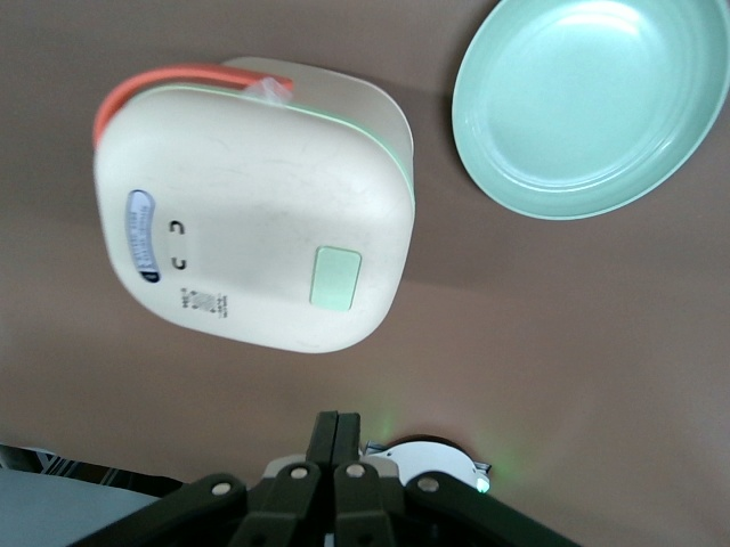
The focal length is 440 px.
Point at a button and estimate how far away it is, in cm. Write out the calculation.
Location: (337, 278)
Endpoints: (312, 274), (356, 283)
Size in pixels = √((356 − 312)² + (283 − 274)²) = 45 px
Physical size ≈ 2.6 cm
Distance = focal length × physical size ÷ size in pixels = 440 × 2.6 ÷ 45 = 25.4 cm
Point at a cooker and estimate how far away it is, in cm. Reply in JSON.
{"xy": [252, 218], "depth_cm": 23.9}
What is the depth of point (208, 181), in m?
0.231
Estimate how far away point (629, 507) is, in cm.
66.5
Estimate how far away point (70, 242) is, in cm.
49.5
